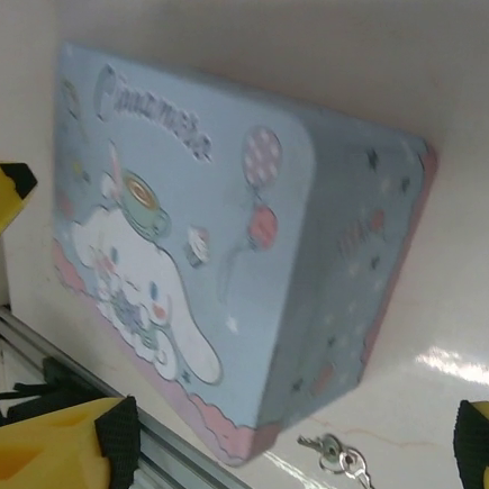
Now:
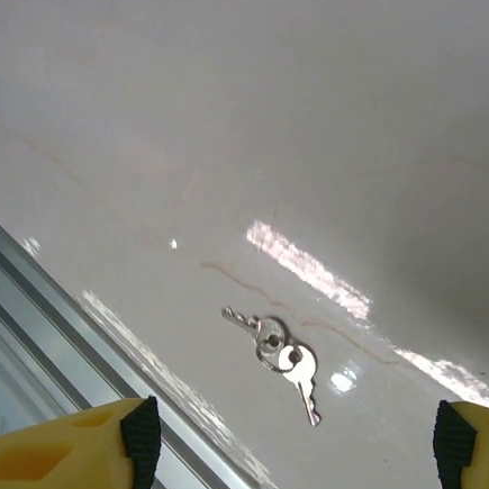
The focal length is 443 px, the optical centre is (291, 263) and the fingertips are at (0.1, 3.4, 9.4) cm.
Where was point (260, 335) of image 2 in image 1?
[323, 449]
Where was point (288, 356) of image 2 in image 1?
[344, 460]
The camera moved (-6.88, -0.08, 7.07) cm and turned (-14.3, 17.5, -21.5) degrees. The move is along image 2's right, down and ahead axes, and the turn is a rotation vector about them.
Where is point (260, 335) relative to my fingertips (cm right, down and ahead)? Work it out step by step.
Same point in image 1: (323, 449)
Lens distortion: small
Corrected for the turn = (323, 449) rotated by (14.3, -17.5, 21.5) degrees = (141, 310)
Shift in x = 141 − 260 = -119 px
Pixels from centre = 141 − 291 = -150 px
Depth = (focal length × move right − pixels from centre × move ahead) ÷ shift = (443 × (-6.88) − (-150) × 7.07) ÷ (-119) = (-3047.84 − (-1060.5)) ÷ (-119) = -1987.34 ÷ (-119) = 16.7 cm
Right of the camera = (x − centre x) × depth ÷ focal length = (260 − 291) × 16.7 ÷ 443 = -1.2 cm
Down from the camera = (y − centre y) × depth ÷ focal length = (335 − 263) × 16.7 ÷ 443 = 2.7 cm
Offset = (right, down, depth) − fingertips = (-1.2, 2.7, 16.7) − (0.1, 3.4, 9.4) = (-1.3, -0.7, 7.3) cm
Would the fingertips close on that exact spot? no
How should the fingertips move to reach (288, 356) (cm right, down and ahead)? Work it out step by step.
Same point in image 1: (344, 460)
Lens distortion: small
Corrected for the turn = (344, 460) rotated by (14.3, -17.5, 21.5) degrees = (158, 325)
Shift in x = 158 − 288 = -130 px
Pixels from centre = 158 − 291 = -133 px
Depth = (focal length × move right − pixels from centre × move ahead) ÷ shift = (443 × (-6.88) − (-133) × 7.07) ÷ (-130) = (-3047.84 − (-940.31)) ÷ (-130) = -2107.53 ÷ (-130) = 16.2 cm
Right of the camera = (x − centre x) × depth ÷ focal length = (288 − 291) × 16.2 ÷ 443 = -0.1 cm
Down from the camera = (y − centre y) × depth ÷ focal length = (356 − 263) × 16.2 ÷ 443 = 3.4 cm
Offset = (right, down, depth) − fingertips = (-0.1, 3.4, 16.2) − (0.1, 3.4, 9.4) = (-0.2, 0.0, 6.8) cm
Would the fingertips close on that exact spot? no
